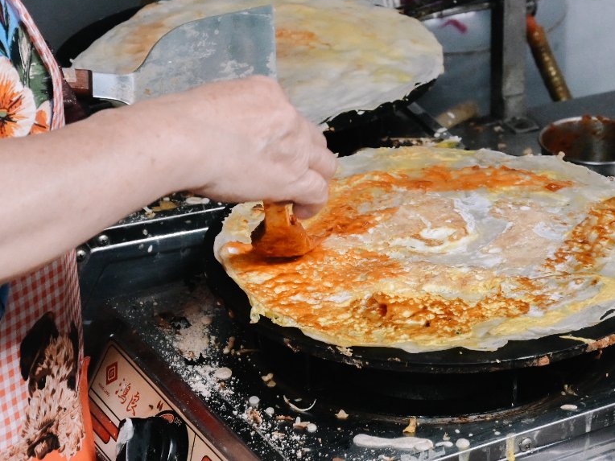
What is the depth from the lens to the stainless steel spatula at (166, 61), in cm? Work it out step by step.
Edges: (64, 79), (275, 39)
True size across the view ≈ 20.9 cm
Apparent size = sqrt((275 - 64)^2 + (79 - 39)^2) = 215 px
Focal length ≈ 2070 px
Depth = focal length * true size / apparent size = 2070 * 20.9 / 215 = 201.2 cm
